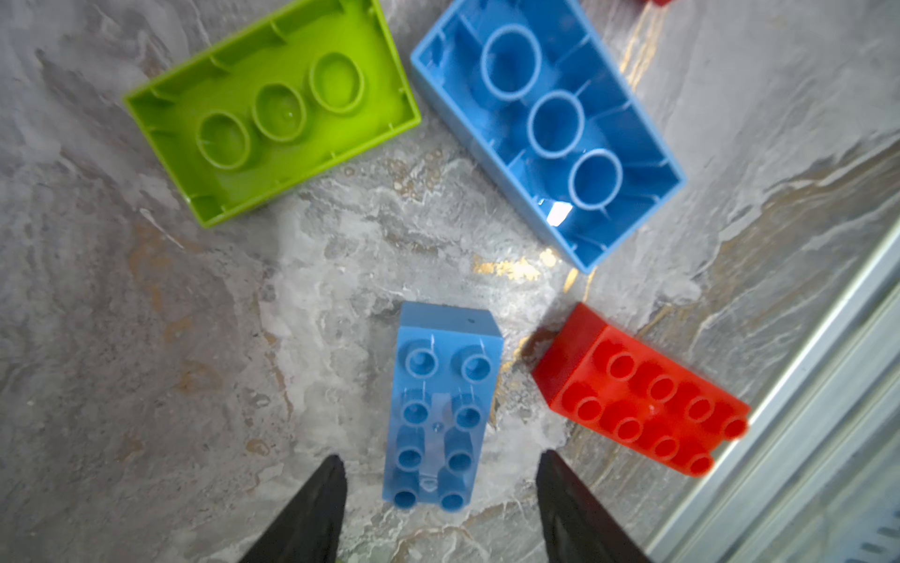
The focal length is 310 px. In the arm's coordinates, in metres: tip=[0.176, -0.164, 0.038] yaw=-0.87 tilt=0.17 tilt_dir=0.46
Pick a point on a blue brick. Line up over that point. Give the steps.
Blue brick: pixel (448, 338)
Going straight down, the gripper lands at: (441, 453)
Offset right in the picture ≈ 0.003 m
Offset up in the picture ≈ 0.036 m
Picture right, in the arm's axes = (cos(yaw), sin(yaw)) = (cos(-0.87), sin(-0.87)) = (0.645, -0.764)
Picture up, in the arm's axes = (-sin(yaw), cos(yaw)) = (0.764, 0.645)
Move = offset right · picture right + offset up · picture up = 0.003 · (0.645, -0.764) + 0.036 · (0.764, 0.645) = (0.029, 0.021) m
Goal = tip + move = (0.176, -0.164) + (0.029, 0.021) = (0.205, -0.143) m
Length of the move = √(0.029² + 0.021²) = 0.036 m
Lined up to begin with (within 0.02 m)? 0.036 ≥ 0.02, so no
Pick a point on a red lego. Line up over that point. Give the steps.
Red lego: pixel (607, 382)
Going straight down, the gripper lands at: (441, 453)
Offset right in the picture ≈ 0.054 m
Offset up in the picture ≈ 0.020 m
Picture right, in the arm's axes = (cos(yaw), sin(yaw)) = (cos(-0.87), sin(-0.87)) = (0.645, -0.764)
Picture up, in the arm's axes = (-sin(yaw), cos(yaw)) = (0.764, 0.645)
Move = offset right · picture right + offset up · picture up = 0.054 · (0.645, -0.764) + 0.020 · (0.764, 0.645) = (0.050, -0.028) m
Goal = tip + move = (0.176, -0.164) + (0.050, -0.028) = (0.226, -0.192) m
Length of the move = √(0.050² + (-0.028)²) = 0.057 m
Lined up to begin with (within 0.02 m)? 0.057 ≥ 0.02, so no
